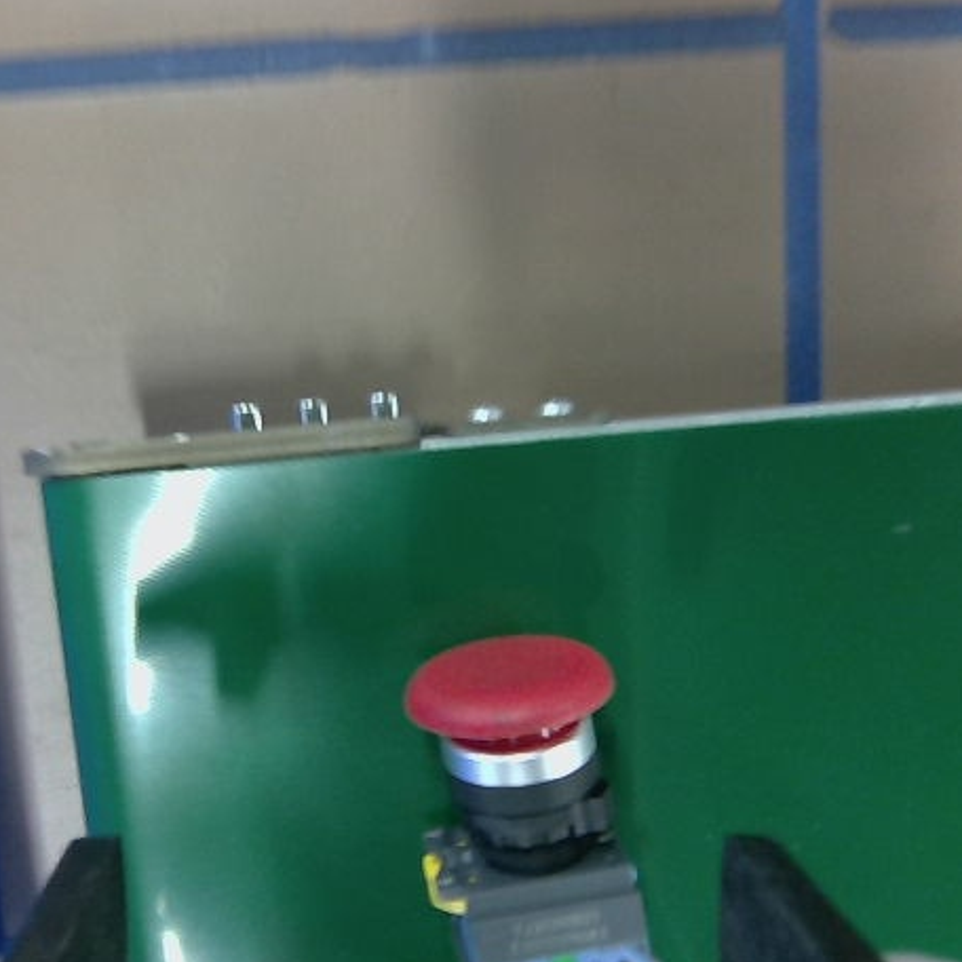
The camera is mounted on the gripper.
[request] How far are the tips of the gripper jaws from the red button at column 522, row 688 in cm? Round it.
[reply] roughly 5 cm
